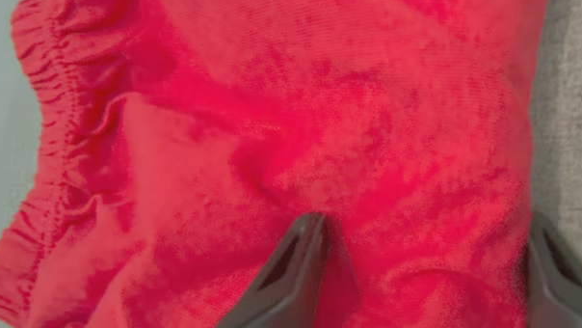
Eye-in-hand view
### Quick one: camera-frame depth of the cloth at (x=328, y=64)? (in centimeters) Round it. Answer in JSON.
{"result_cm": 10}

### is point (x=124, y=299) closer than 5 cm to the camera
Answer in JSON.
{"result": false}

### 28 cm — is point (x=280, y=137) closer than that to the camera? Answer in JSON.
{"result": true}

